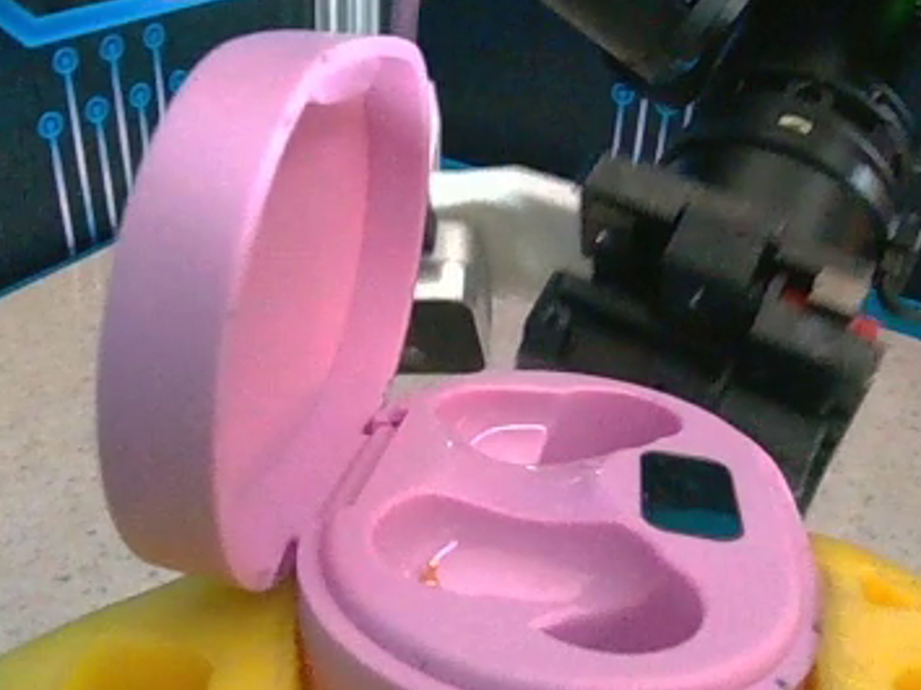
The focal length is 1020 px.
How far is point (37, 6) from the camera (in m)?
0.626
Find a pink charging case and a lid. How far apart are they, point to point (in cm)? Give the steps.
Pink charging case: pixel (558, 576), depth ≈ 7.7 cm
Lid: pixel (240, 173), depth ≈ 5.7 cm
Gap across the image ≈ 3.5 cm
Depth gap = 7.7 − 5.7 = 2.0 cm
Straight-line distance = √(gap across the image² + depth gap²) = √(3.5² + 2.0²) = 4.0 cm
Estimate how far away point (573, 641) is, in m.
0.072
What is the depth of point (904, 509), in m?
0.517
